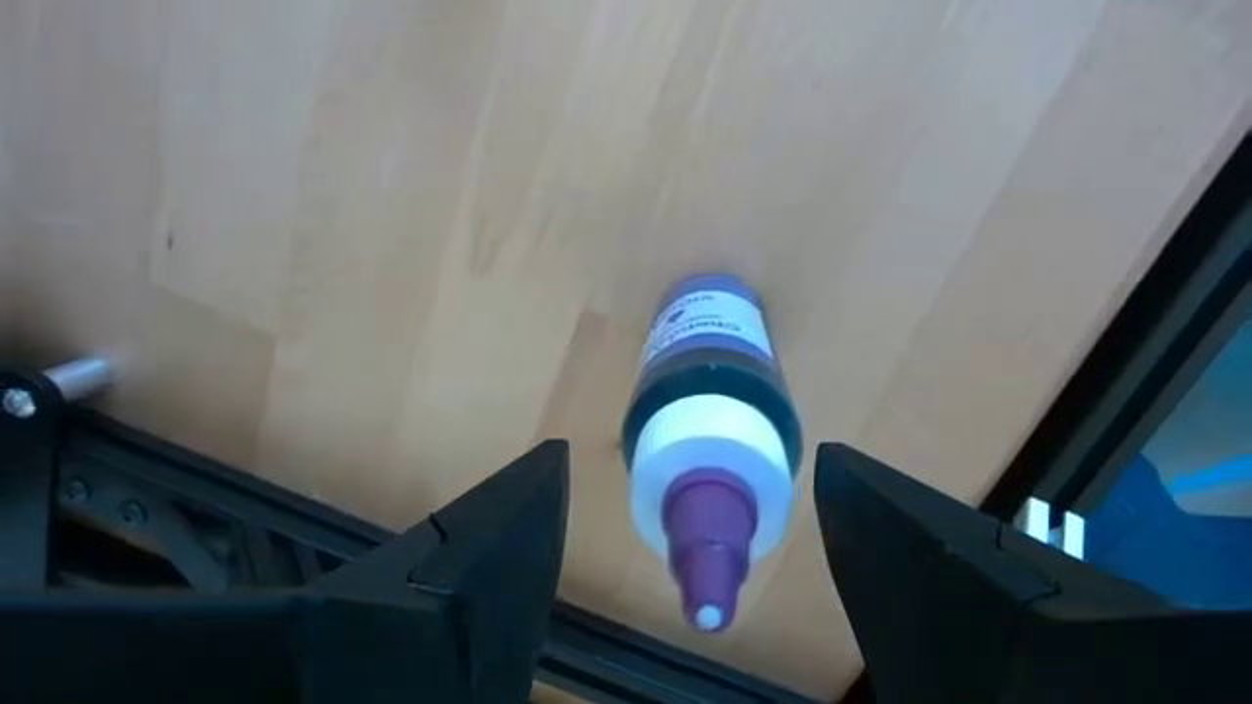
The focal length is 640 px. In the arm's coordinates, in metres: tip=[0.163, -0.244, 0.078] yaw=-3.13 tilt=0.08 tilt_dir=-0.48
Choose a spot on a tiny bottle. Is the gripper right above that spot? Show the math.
Tiny bottle: pixel (715, 399)
Where the gripper would land: (690, 468)
Offset right in the image ≈ 0.004 m
Offset up in the image ≈ 0.011 m
Image right, in the arm's axes = (cos(yaw), sin(yaw)) = (cos(-3.13), sin(-3.13)) = (-1.000, -0.012)
Image up, in the arm's axes = (-sin(yaw), cos(yaw)) = (0.012, -1.000)
Move = offset right × image right + offset up × image up = 0.004 × (-1.000, -0.012) + 0.011 × (0.012, -1.000) = (-0.004, -0.011) m
Target = tip + move = (0.163, -0.244) + (-0.004, -0.011) = (0.159, -0.255) m
Distance to move = √((-0.004)² + (-0.011)²) = 0.012 m
Lined up (within 0.02 m)? 0.012 < 0.02, so yes
